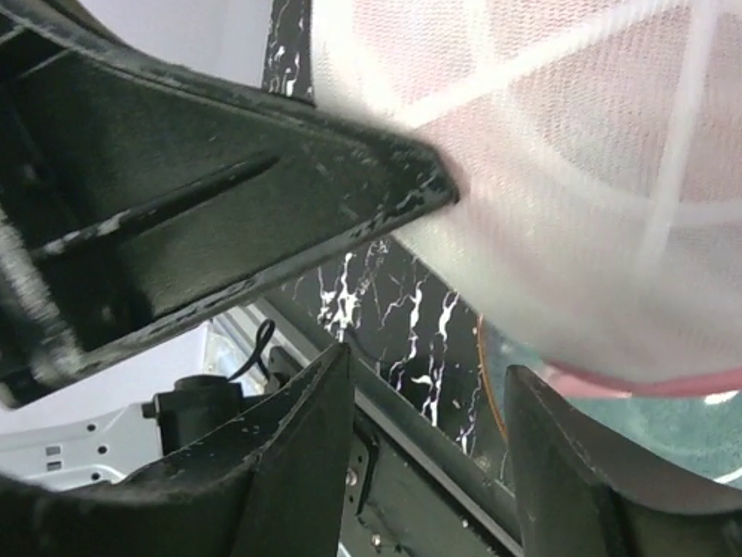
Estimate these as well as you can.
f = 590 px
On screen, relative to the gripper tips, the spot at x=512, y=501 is lower.
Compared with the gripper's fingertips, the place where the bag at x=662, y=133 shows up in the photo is higher.
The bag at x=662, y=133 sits 0.079 m from the gripper's fingertips.
